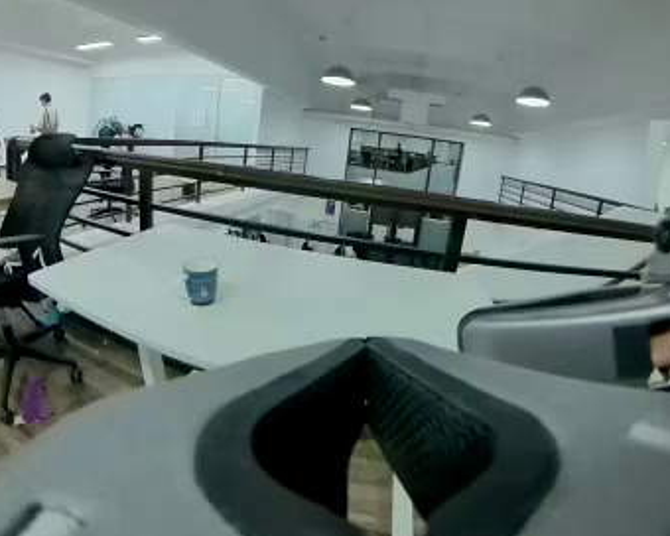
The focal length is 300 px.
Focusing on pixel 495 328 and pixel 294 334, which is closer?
pixel 495 328

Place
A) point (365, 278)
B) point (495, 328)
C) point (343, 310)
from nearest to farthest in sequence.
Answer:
1. point (495, 328)
2. point (343, 310)
3. point (365, 278)

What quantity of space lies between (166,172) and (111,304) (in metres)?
0.826

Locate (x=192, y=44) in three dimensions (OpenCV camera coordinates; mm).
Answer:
(-1790, -2540, 2742)

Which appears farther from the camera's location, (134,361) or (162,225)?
(134,361)

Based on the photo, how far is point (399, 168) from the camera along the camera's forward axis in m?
7.119

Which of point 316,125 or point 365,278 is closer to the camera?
point 365,278

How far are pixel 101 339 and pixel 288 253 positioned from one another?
1.343m

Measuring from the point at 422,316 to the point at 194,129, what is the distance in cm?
610.3

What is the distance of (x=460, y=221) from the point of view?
1056 millimetres

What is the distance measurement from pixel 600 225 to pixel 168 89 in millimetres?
6795

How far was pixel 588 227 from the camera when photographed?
0.937 m

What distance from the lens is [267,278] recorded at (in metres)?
0.854

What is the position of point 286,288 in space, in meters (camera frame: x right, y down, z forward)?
(-0.130, 0.057, 0.816)

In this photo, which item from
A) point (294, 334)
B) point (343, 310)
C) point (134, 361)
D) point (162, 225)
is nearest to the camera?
point (294, 334)

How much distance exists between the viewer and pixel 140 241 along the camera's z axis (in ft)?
3.099

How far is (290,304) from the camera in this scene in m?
0.749

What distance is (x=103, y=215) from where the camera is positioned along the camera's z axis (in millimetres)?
3054

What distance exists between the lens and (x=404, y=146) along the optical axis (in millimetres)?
6865

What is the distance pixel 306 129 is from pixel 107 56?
5009 mm

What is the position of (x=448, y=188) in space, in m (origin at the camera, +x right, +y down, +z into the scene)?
(2.923, -1.996, 7.107)

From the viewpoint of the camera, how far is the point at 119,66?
15.361 feet

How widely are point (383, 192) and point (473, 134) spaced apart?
6.809m
